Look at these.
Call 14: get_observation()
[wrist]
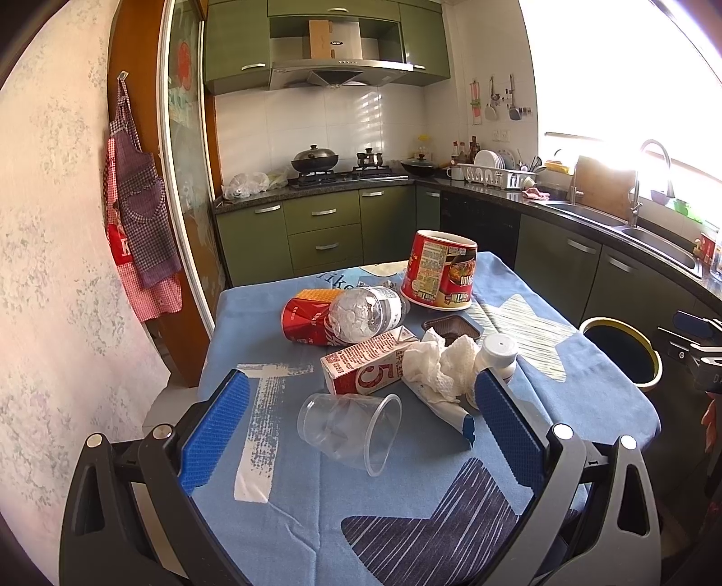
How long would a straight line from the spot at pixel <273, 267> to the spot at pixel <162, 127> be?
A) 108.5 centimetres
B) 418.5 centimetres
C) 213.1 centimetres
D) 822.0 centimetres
A
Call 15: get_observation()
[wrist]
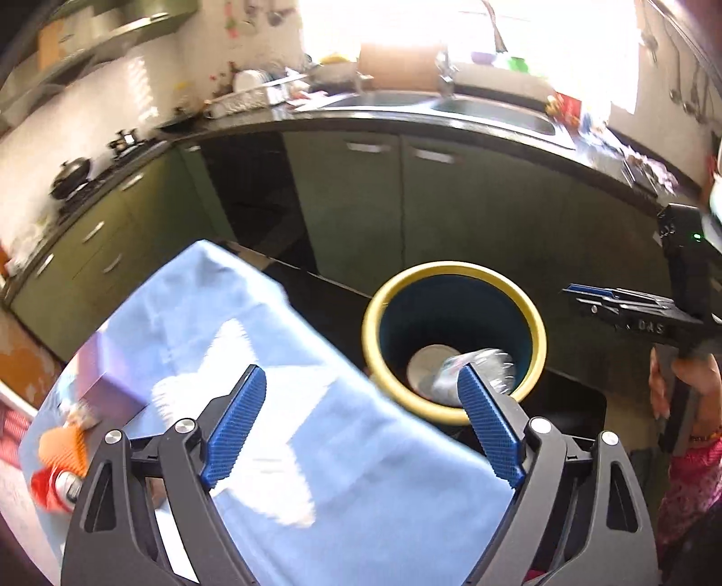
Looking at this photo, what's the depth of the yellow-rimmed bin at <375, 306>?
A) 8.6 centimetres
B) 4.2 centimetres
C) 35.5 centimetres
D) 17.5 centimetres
C
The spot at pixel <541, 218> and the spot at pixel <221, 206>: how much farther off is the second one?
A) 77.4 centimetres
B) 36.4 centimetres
A
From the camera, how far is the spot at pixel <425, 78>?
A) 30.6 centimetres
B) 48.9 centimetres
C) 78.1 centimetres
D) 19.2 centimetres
C
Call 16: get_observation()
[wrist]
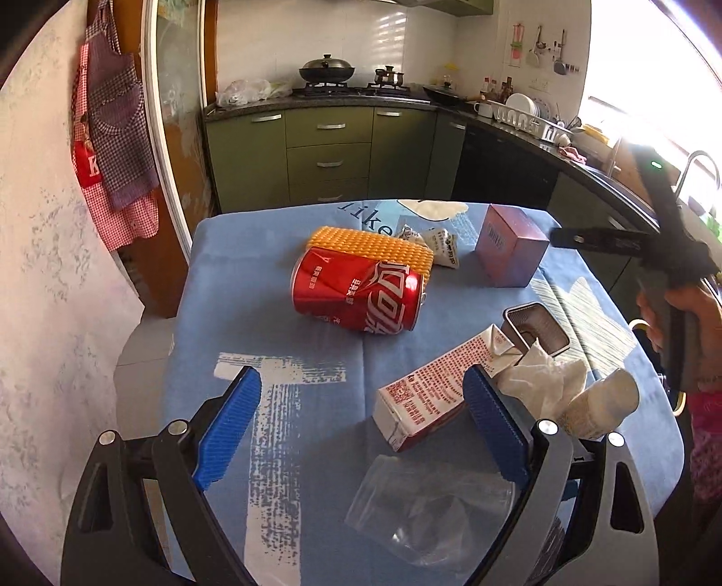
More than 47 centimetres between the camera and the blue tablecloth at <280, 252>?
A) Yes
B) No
B
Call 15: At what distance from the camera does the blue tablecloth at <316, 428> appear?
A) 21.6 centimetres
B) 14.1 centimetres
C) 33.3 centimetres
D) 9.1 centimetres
A
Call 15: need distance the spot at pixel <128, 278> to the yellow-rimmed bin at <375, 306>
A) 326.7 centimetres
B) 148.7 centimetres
B
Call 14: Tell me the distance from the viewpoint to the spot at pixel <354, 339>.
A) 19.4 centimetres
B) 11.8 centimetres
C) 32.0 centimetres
C
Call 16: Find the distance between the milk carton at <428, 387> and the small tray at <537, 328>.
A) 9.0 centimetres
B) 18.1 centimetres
B
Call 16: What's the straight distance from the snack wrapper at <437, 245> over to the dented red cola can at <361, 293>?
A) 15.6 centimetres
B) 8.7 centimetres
A
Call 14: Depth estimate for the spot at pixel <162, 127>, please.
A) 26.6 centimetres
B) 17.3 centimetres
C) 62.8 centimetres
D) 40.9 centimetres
C
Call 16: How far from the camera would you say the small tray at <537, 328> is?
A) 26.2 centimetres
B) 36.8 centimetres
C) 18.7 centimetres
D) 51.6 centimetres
A
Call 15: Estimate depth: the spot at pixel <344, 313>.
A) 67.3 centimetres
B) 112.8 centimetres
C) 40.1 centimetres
B
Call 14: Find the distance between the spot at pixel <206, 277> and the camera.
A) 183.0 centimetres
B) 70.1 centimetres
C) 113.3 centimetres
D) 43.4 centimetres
C
